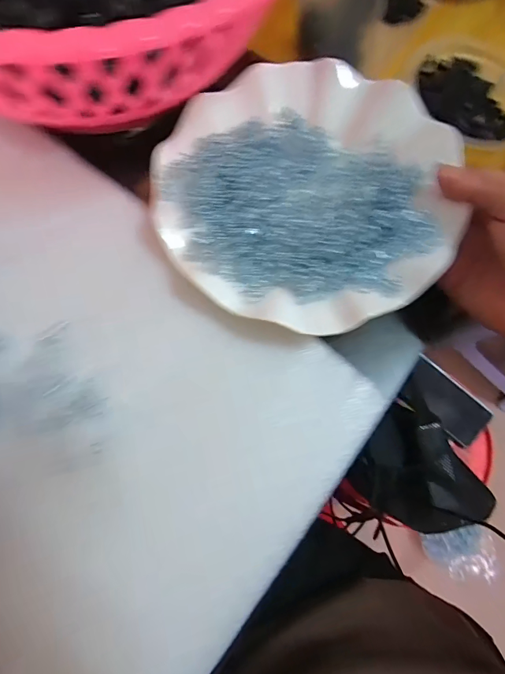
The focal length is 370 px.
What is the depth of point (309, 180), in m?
0.22
